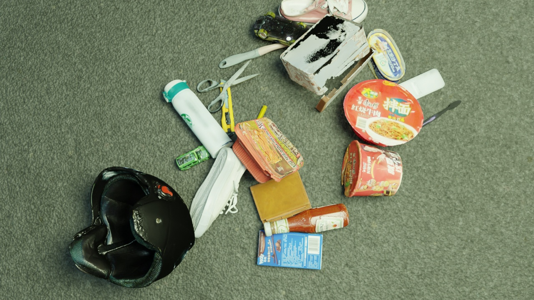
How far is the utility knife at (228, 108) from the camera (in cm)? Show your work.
Opposite edges: (226, 81), (227, 133)
True span across the line of sight ≈ 13.8 cm
Span in the image = √((227 - 226)² + (133 - 81)²) = 52 px
Focal length ≈ 380 px
Distance from the camera = focal length · true span / span in the image = 380 · 13.8 / 52 = 100.8 cm
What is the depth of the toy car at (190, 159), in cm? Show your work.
Opposite edges: (177, 165), (207, 151)
True span across the line of sight ≈ 8.6 cm
Span in the image = √((207 - 177)² + (165 - 151)²) = 33 px
Distance from the camera = focal length · true span / span in the image = 380 · 8.6 / 33 = 99.0 cm
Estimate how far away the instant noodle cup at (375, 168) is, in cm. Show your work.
Opposite edges: (341, 168), (402, 168)
True span across the line of sight ≈ 14.6 cm
Span in the image = 402 - 341 = 61 px
Distance from the camera = focal length · true span / span in the image = 380 · 14.6 / 61 = 91.0 cm
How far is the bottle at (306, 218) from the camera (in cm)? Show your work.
Opposite edges: (264, 230), (348, 214)
True span across the line of sight ≈ 20.8 cm
Span in the image = √((348 - 264)² + (230 - 214)²) = 86 px
Distance from the camera = focal length · true span / span in the image = 380 · 20.8 / 86 = 91.9 cm
